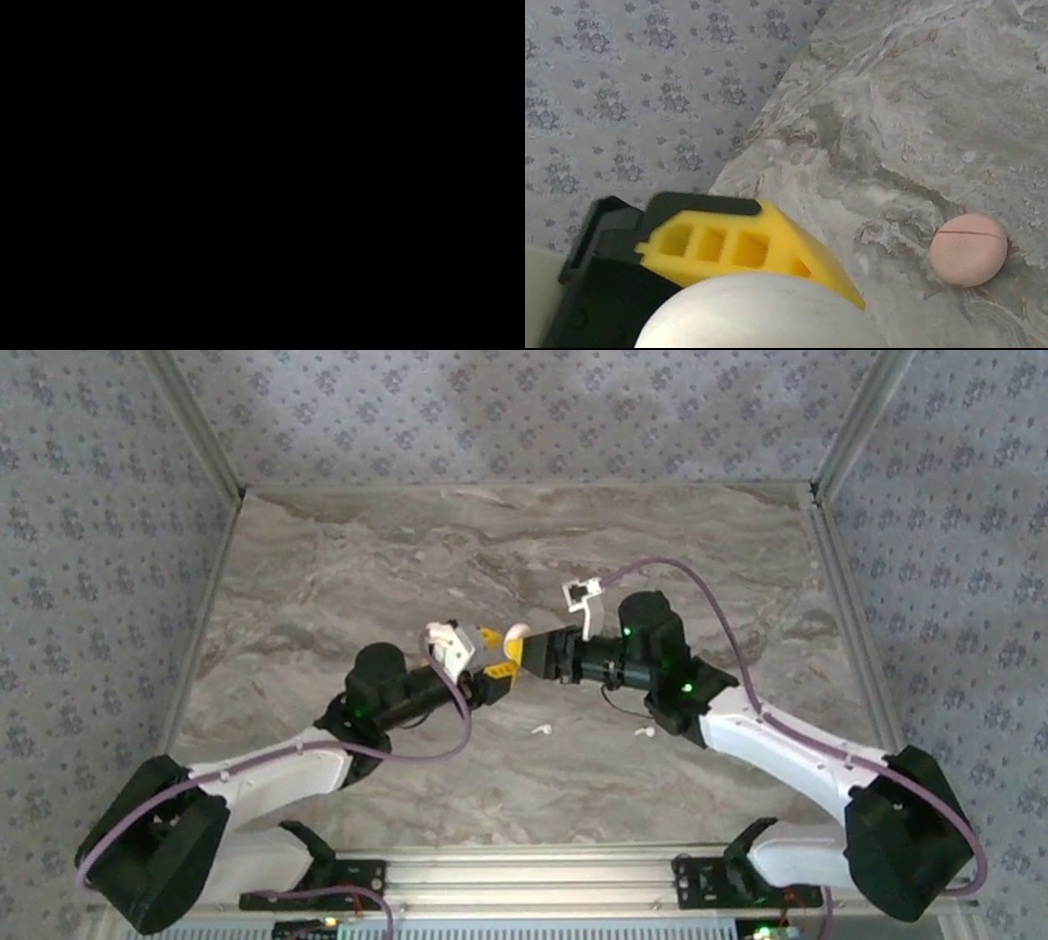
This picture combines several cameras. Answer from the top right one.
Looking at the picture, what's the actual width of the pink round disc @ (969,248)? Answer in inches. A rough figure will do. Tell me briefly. The pink round disc @ (969,248): about 2 inches.
